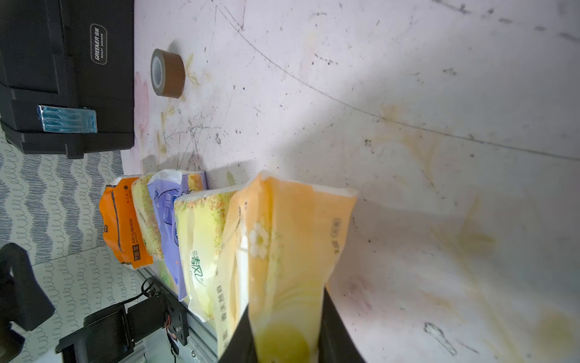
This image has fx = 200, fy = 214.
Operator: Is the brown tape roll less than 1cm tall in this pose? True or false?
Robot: false
